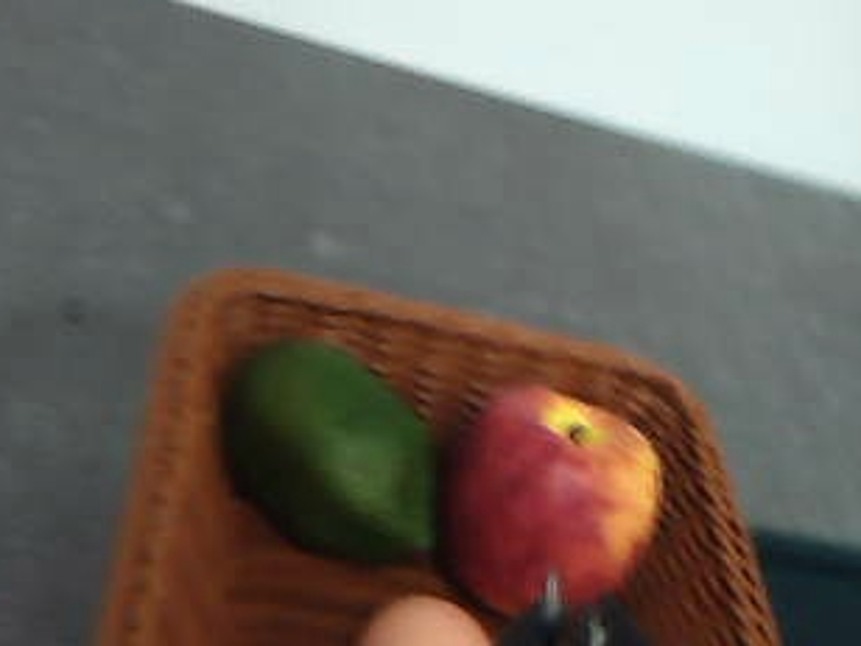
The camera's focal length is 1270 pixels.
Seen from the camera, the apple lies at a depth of 39.1 cm.
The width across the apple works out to 6.7 cm.
